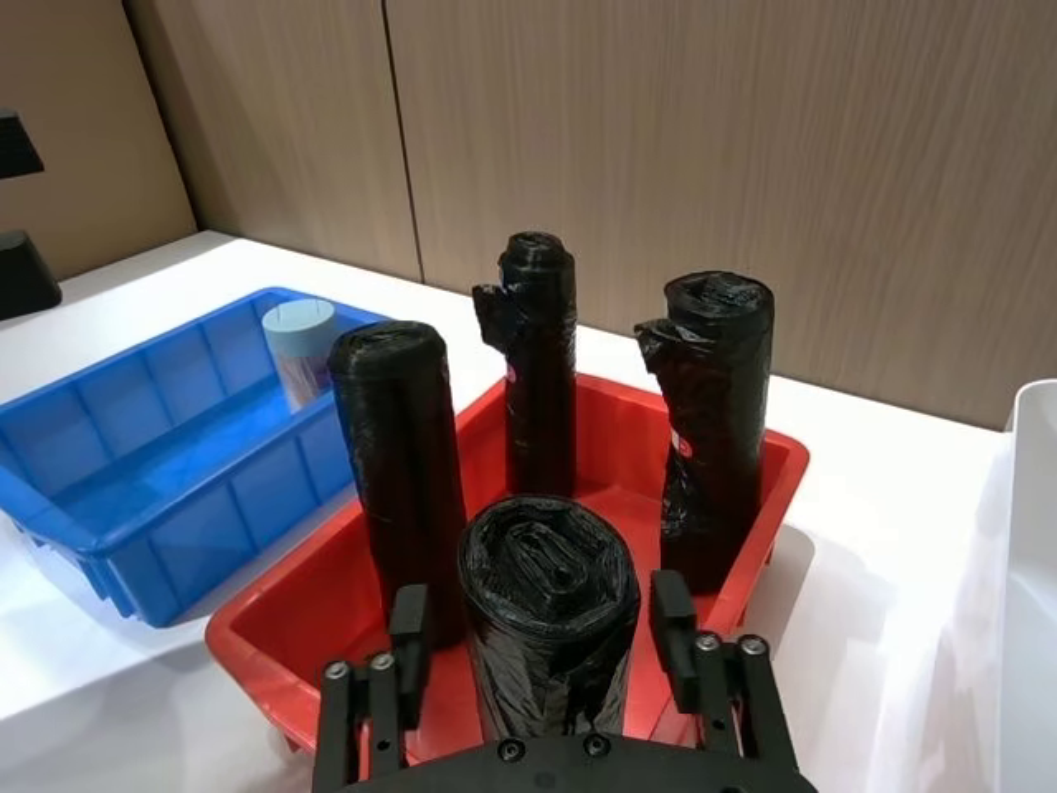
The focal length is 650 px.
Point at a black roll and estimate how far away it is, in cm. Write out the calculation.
Position in the image: (545, 569)
Opposite edges: (470, 619), (638, 610)
Apparent size = √((638 - 470)² + (619 - 610)²) = 168 px
True size ≈ 3.8 cm
Distance from the camera = focal length × true size / apparent size = 650 × 3.8 / 168 = 14.7 cm
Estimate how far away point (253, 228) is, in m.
0.806
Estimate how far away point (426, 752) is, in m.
0.280
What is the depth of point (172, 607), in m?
0.333
